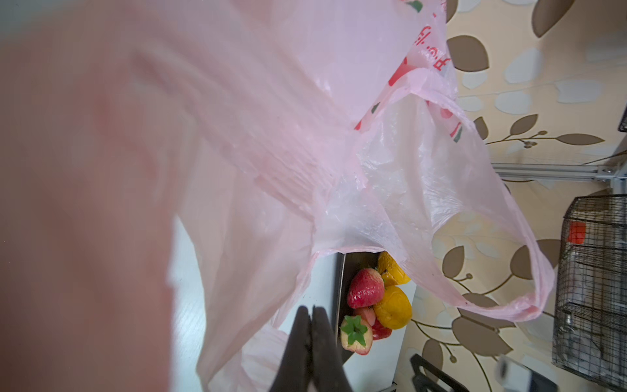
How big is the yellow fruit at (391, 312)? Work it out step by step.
Physical span ≈ 6.2 cm
Endpoints: (383, 325), (404, 293)
Span in pixels = √((404 - 383)² + (325 - 293)²) = 38 px
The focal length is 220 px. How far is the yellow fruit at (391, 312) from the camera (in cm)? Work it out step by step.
Distance from the camera = focal length · physical span / span in pixels = 220 · 6.2 / 38 = 35.9 cm
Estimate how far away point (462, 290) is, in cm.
68.4
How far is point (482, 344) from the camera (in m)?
0.608
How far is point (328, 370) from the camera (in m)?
0.062
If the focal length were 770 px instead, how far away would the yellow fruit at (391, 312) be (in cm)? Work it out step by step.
Distance from the camera = focal length · physical span / span in pixels = 770 · 6.2 / 38 = 125.6 cm
